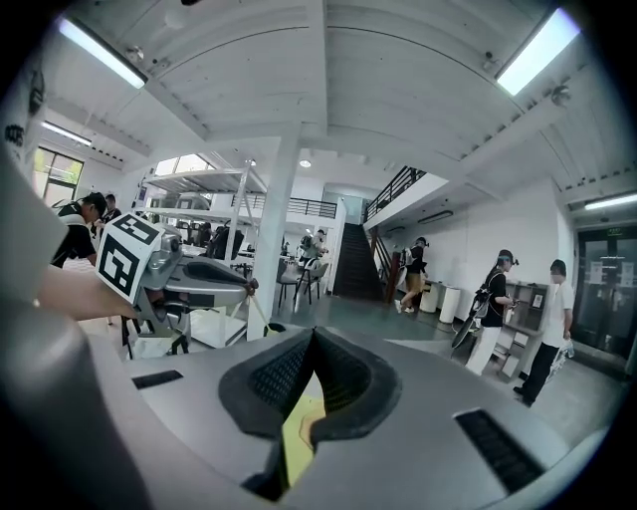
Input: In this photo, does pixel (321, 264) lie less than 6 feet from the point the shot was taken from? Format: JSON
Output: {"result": false}
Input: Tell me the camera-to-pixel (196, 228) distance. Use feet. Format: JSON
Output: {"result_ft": 9.8}
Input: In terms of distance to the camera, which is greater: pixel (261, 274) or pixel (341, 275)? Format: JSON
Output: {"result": "pixel (341, 275)"}
